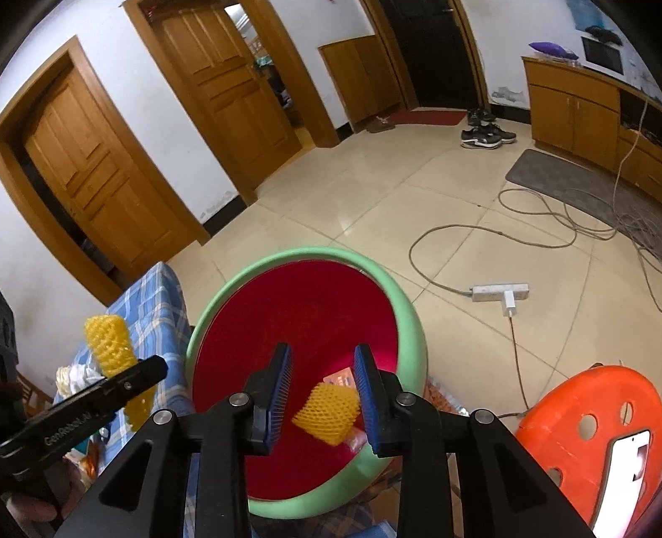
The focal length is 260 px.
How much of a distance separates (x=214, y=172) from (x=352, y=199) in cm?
99.3

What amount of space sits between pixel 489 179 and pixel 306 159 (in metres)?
1.494

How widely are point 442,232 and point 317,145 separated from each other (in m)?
1.719

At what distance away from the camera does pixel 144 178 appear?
1.425 m

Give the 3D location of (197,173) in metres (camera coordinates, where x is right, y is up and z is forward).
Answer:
(-0.897, 0.657, 1.506)

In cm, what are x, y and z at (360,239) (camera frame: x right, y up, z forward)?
(12.7, 12.8, 110.2)

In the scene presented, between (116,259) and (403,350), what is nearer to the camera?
(403,350)

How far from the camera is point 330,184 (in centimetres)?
156.3

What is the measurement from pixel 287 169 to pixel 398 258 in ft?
4.975

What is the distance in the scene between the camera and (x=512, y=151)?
1.138 metres

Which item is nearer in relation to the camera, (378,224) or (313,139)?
(378,224)

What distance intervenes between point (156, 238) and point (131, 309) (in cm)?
178.7

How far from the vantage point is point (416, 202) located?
1125mm

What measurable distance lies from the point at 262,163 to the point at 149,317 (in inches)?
81.63

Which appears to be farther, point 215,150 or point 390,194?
point 215,150

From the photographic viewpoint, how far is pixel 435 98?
200.3 cm

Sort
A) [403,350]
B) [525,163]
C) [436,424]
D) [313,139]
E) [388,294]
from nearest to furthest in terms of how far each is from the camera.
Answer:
[436,424] < [403,350] < [388,294] < [525,163] < [313,139]

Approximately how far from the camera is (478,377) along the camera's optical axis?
0.547 meters

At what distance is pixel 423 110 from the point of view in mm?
2071

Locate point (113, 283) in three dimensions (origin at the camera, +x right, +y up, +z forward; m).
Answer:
(-1.732, -0.088, 1.526)

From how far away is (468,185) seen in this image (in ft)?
3.524

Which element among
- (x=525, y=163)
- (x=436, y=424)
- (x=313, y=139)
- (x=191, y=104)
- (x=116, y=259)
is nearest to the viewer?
(x=436, y=424)

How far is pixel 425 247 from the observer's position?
3.046 ft
